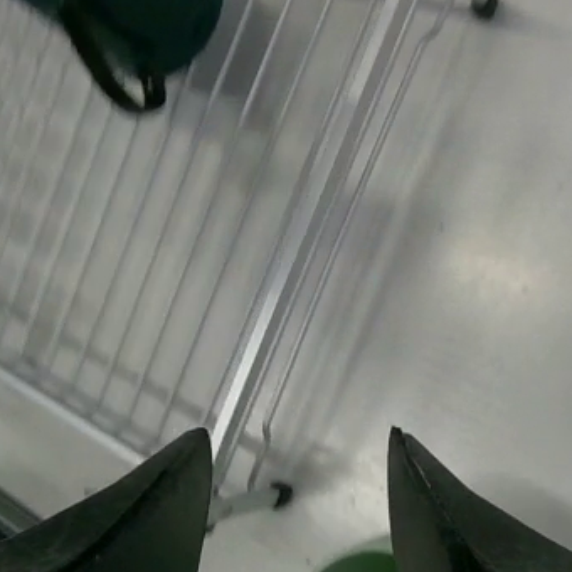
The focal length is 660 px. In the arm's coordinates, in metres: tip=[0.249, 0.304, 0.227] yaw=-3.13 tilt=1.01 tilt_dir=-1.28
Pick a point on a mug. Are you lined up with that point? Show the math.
Mug: at (135, 21)
Where the gripper would land if lowered straight down: (479, 431)
Gap right in the picture ~ -0.152 m
Gap up in the picture ~ 0.210 m
Picture right, in the arm's axes = (cos(yaw), sin(yaw)) = (cos(-3.13), sin(-3.13)) = (-1.000, -0.012)
Picture up, in the arm's axes = (-sin(yaw), cos(yaw)) = (0.012, -1.000)
Move = gap right * picture right + gap up * picture up = -0.152 * (-1.000, -0.012) + 0.210 * (0.012, -1.000) = (0.155, -0.208) m
New position = tip + move = (0.249, 0.304) + (0.155, -0.208) = (0.404, 0.096) m
Length of the move = sqrt(0.155**2 + (-0.208)**2) = 0.259 m
Lined up (within 0.02 m)? 0.259 >= 0.02, so no
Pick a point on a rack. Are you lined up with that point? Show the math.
Rack: at (106, 256)
Where the gripper would land if lowered straight down: (479, 431)
Gap right in the picture ~ -0.247 m
Gap up in the picture ~ 0.117 m
Picture right, in the arm's axes = (cos(yaw), sin(yaw)) = (cos(-3.13), sin(-3.13)) = (-1.000, -0.012)
Picture up, in the arm's axes = (-sin(yaw), cos(yaw)) = (0.012, -1.000)
Move = gap right * picture right + gap up * picture up = -0.247 * (-1.000, -0.012) + 0.117 * (0.012, -1.000) = (0.248, -0.114) m
New position = tip + move = (0.249, 0.304) + (0.248, -0.114) = (0.497, 0.190) m
Length of the move = sqrt(0.248**2 + (-0.114)**2) = 0.273 m
Lined up (within 0.02 m)? 0.273 >= 0.02, so no
